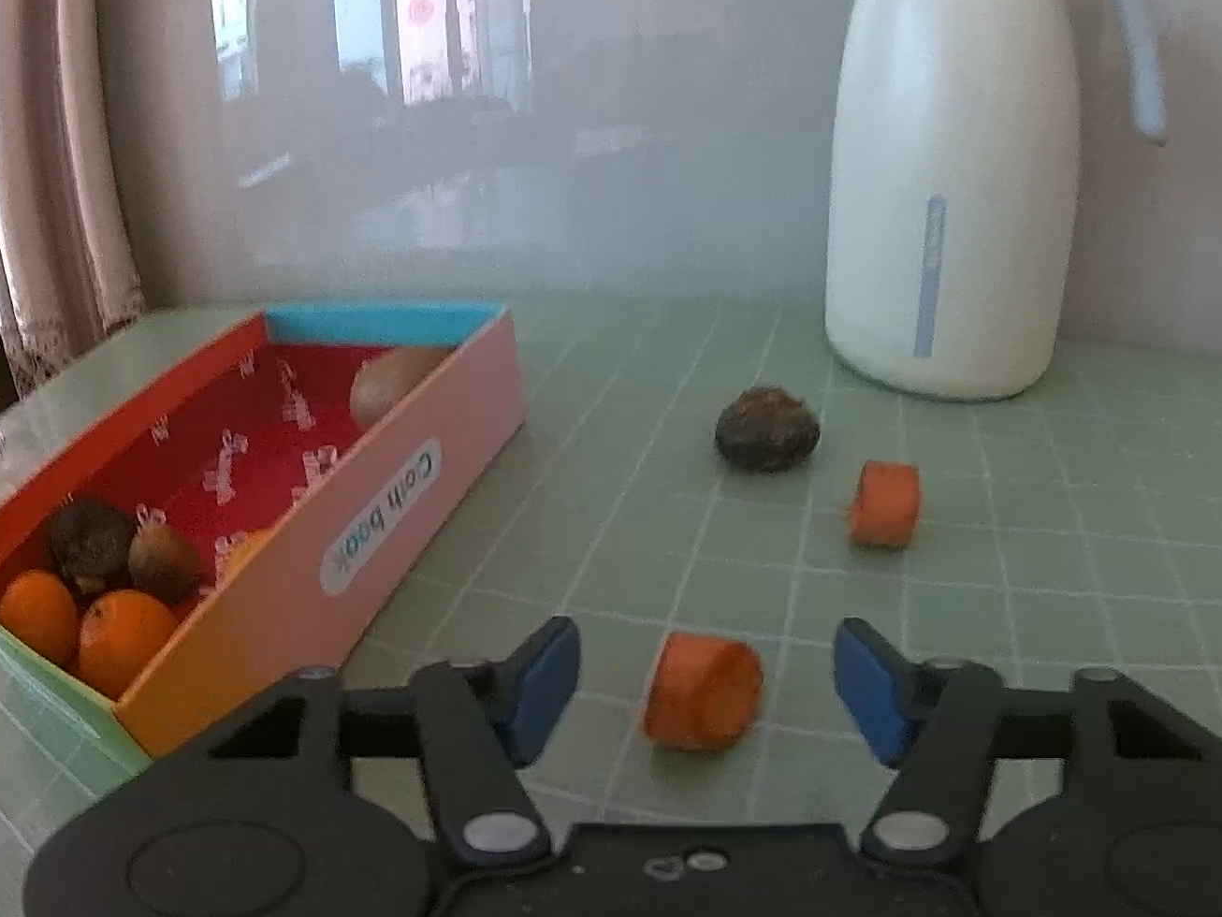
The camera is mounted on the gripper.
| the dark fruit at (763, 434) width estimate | 4cm |
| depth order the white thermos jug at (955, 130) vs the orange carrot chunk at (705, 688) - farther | The white thermos jug |
